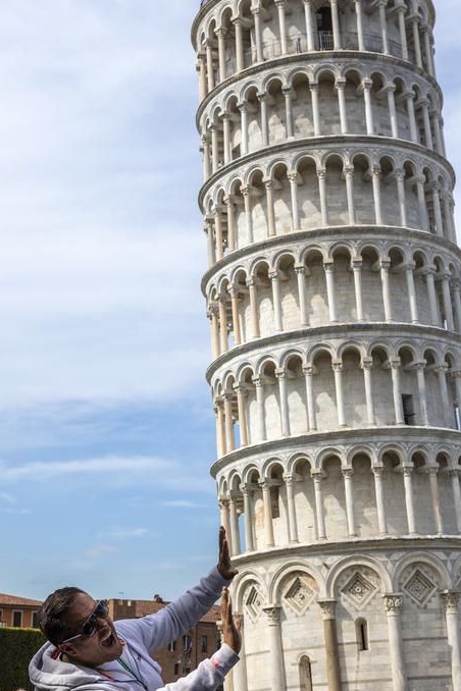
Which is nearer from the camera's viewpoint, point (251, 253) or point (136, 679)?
point (136, 679)

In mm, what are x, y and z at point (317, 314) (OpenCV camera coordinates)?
(3757, -1343, 44757)

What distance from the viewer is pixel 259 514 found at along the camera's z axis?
146 ft

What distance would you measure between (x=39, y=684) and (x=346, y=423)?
38.7 metres

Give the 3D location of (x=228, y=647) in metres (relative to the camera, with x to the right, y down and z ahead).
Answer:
(-0.01, 1.22, 4.21)

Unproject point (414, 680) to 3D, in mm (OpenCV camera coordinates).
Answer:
(6912, 12574, 39370)

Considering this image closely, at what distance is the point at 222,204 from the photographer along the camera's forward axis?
49753 millimetres

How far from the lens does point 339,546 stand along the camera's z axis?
40.8 meters

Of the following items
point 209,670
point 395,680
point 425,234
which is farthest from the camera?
point 425,234

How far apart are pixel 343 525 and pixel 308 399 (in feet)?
17.5

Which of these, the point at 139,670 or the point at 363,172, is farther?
the point at 363,172

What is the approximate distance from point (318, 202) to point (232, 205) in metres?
4.61

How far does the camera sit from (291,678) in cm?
4082

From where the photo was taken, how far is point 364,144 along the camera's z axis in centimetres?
4637

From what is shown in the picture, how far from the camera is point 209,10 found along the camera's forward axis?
5234cm

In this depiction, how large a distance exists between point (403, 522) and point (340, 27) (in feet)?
77.4

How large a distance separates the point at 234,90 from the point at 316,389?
15.6 m

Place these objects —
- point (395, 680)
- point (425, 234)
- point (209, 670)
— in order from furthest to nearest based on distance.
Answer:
point (425, 234) > point (395, 680) > point (209, 670)

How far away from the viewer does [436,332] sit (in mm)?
44718

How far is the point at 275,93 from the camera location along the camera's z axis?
1916 inches

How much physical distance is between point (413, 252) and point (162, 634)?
41542mm

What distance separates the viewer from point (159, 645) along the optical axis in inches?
212

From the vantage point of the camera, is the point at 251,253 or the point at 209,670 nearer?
the point at 209,670
